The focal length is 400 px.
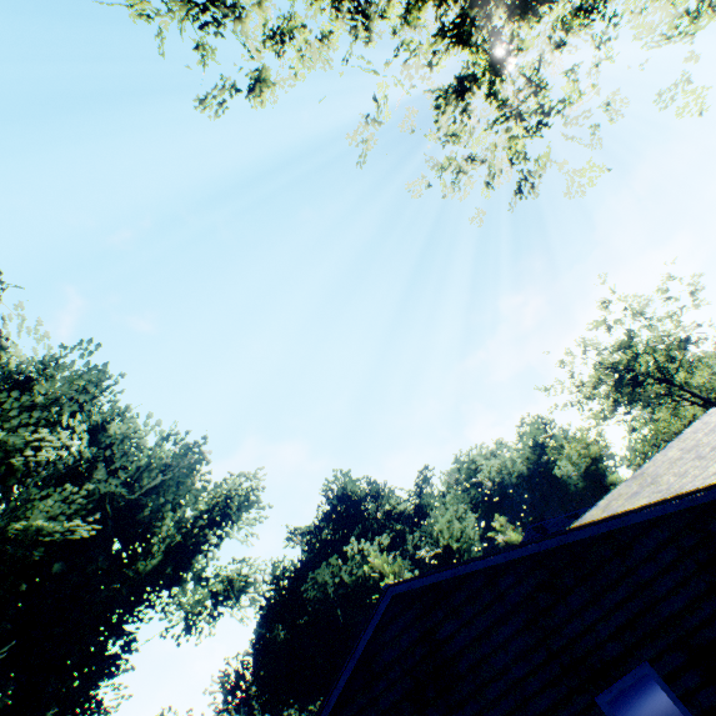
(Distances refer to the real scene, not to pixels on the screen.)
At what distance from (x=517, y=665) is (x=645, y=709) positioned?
1162 centimetres

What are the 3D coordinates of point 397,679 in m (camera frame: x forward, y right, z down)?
(8.03, 0.82, 6.39)

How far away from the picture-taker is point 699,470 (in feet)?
48.5

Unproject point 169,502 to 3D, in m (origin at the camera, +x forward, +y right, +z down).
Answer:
(28.17, -12.95, 9.99)

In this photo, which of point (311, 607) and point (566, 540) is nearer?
point (566, 540)

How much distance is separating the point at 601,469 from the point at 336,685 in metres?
87.1

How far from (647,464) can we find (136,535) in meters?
30.6

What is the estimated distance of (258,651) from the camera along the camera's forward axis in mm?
38569

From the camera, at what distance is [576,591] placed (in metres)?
6.89

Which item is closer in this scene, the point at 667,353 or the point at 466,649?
the point at 466,649

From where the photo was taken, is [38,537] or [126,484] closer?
[38,537]

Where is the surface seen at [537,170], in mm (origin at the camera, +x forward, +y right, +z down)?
(11523, 5318, -5518)

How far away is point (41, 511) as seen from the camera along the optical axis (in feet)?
72.3

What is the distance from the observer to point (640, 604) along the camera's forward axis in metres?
6.38

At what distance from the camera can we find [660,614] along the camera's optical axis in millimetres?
6206

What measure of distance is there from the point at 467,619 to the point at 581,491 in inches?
3375

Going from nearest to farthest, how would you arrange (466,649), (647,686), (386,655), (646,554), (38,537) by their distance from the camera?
1. (646,554)
2. (466,649)
3. (386,655)
4. (647,686)
5. (38,537)

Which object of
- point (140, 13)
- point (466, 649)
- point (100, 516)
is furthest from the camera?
point (100, 516)

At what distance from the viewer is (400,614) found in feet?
27.6

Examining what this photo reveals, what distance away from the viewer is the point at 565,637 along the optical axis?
22.2 ft

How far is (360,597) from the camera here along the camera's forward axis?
39.9m

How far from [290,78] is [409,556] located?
47703 millimetres

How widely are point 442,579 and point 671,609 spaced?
3.62 meters
